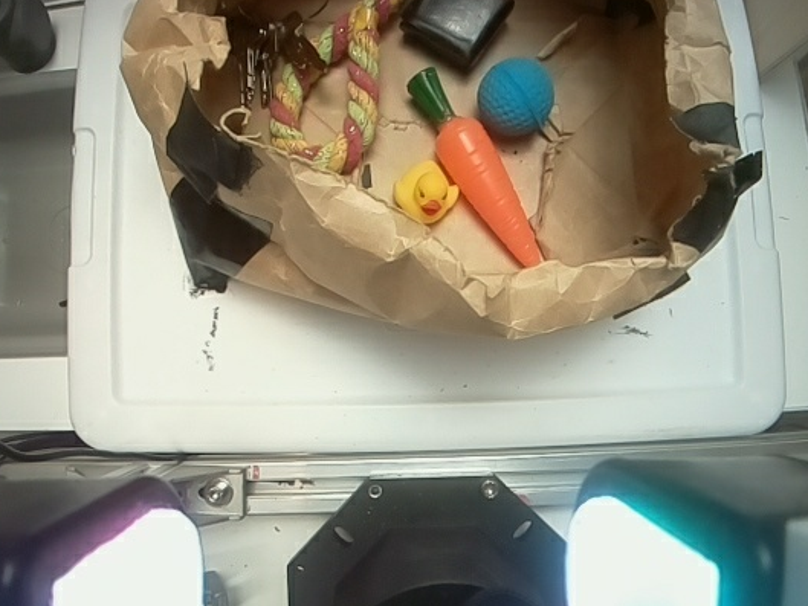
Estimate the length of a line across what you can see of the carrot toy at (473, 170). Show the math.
Actual size: about 2.7 cm
Edge pixels: (454, 182), (499, 156)
Size in the image = sqrt((499 - 454)^2 + (182 - 156)^2) = 52 px
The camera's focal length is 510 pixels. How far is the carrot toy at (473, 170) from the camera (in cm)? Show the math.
Distance = focal length * actual size / size in the image = 510 * 2.7 / 52 = 26.5 cm
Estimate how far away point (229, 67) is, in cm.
28.7
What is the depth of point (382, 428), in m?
0.28
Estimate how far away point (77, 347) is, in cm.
28.2
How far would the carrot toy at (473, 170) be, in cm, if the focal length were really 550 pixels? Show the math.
Distance = focal length * actual size / size in the image = 550 * 2.7 / 52 = 28.6 cm
